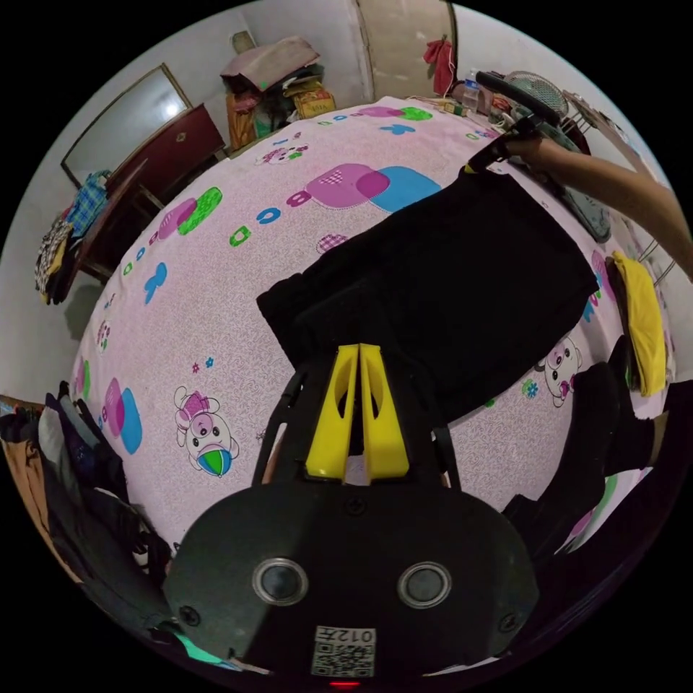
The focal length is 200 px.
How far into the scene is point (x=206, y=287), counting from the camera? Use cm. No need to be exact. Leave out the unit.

31

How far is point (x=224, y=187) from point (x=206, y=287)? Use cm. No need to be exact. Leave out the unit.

33

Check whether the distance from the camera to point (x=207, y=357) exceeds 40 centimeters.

no

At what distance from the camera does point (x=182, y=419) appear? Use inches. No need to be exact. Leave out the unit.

11

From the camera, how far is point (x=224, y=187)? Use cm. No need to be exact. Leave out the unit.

37

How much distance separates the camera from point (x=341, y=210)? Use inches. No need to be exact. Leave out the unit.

12

